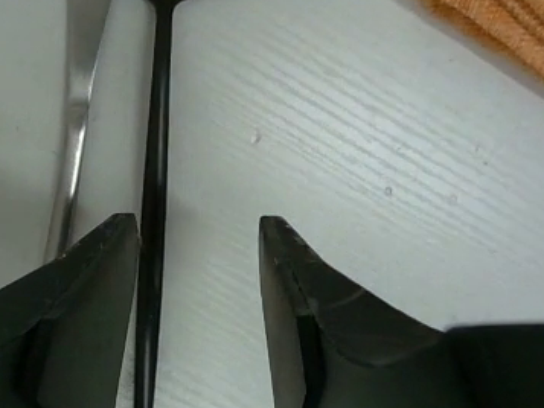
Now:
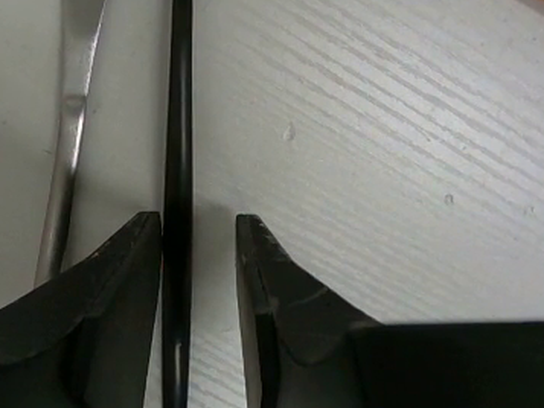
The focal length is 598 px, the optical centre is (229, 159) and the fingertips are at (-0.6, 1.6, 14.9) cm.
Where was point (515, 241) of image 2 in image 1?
[444, 225]
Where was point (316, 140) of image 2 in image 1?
[278, 143]
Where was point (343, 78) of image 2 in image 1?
[299, 91]
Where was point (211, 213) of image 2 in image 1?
[184, 214]
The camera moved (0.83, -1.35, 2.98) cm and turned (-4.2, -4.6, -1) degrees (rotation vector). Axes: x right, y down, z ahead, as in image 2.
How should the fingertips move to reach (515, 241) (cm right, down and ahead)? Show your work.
In image 1: (444, 225)
Lens distortion: small
Corrected for the turn = (444, 225) rotated by (4.2, 4.6, 1) degrees = (498, 187)
Disparity in y = 187 - 241 = -54 px
Pixels from centre = 187 - 159 = 28 px
Depth = (focal length · move down - pixels from centre · move ahead) / disparity = (598 · (-1.35) - 28 · 2.98) / (-54) = (-807.3 - 83.44) / (-54) = -890.74 / (-54) = 16.5 cm
Right of the camera = (x - centre x) · depth / focal length = (515 - 229) · 16.5 / 598 = 7.9 cm
Down from the camera = (y - centre y) · depth / focal length = (241 - 159) · 16.5 / 598 = 2.3 cm
From the fingertips = (right, down, depth) - fingertips = (7.9, 2.3, 16.5) - (-0.6, 1.6, 14.9) = (8.5, 0.7, 1.6) cm
Between the fingers? no
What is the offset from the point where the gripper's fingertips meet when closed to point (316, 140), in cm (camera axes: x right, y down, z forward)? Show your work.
In image 1: (278, 143)
Lens distortion: small
Corrected for the turn = (278, 143) rotated by (4.2, 4.6, 1) degrees = (328, 100)
Disparity in y = 100 - 140 = -40 px
Pixels from centre = 100 - 159 = -59 px
Depth = (focal length · move down - pixels from centre · move ahead) / disparity = (598 · (-1.35) - (-59) · 2.98) / (-40) = (-807.3 - (-175.82)) / (-40) = -631.48 / (-40) = 15.8 cm
Right of the camera = (x - centre x) · depth / focal length = (316 - 229) · 15.8 / 598 = 2.3 cm
Down from the camera = (y - centre y) · depth / focal length = (140 - 159) · 15.8 / 598 = -0.5 cm
From the fingertips = (right, down, depth) - fingertips = (2.3, -0.5, 15.8) - (-0.6, 1.6, 14.9) = (2.9, -2.1, 0.9) cm
Between the fingers? no
